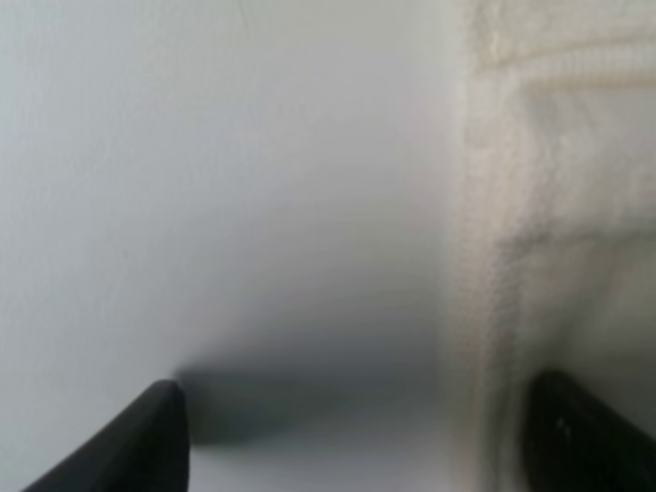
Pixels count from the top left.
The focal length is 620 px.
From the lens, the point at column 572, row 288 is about 0.11 metres away.
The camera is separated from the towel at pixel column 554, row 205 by 0.10 metres.
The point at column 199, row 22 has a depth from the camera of 0.10 metres.
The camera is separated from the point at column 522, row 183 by 0.10 metres.
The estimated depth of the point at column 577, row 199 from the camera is 0.10 metres.
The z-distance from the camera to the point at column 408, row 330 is 0.12 metres.
